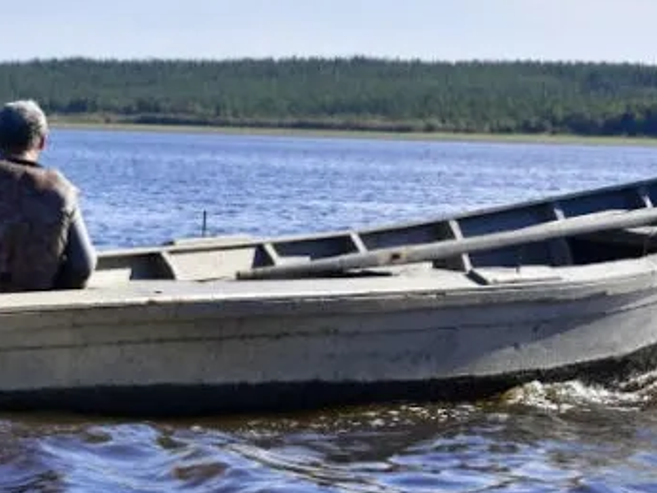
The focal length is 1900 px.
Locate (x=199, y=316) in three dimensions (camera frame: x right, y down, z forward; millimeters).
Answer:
(-636, 346, 9312)

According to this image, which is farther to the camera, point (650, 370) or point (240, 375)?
point (650, 370)

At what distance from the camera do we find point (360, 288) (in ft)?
32.7

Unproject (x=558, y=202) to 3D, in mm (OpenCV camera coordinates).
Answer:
(1812, -344, 14907)

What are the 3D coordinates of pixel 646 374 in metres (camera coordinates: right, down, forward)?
(2.00, 0.80, 11.93)

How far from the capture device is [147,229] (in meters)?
29.3

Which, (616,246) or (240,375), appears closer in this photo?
(240,375)

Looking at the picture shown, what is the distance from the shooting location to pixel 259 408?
983 centimetres

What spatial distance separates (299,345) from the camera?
974cm

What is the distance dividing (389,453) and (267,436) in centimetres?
66

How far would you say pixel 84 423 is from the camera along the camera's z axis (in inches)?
362

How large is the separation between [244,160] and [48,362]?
199ft

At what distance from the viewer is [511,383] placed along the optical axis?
10739 millimetres

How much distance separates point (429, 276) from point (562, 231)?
95.0 inches

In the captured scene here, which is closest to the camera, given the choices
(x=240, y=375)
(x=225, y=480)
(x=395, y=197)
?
(x=225, y=480)

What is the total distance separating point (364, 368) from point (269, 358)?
0.61 metres

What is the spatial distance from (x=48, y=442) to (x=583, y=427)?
3124 millimetres

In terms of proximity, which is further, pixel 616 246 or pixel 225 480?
pixel 616 246

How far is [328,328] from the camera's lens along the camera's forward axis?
9787 millimetres

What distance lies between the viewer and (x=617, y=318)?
441 inches

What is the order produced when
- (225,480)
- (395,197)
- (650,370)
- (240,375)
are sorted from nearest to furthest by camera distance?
(225,480), (240,375), (650,370), (395,197)

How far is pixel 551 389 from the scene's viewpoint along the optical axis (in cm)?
1100

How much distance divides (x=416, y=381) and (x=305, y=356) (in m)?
0.78
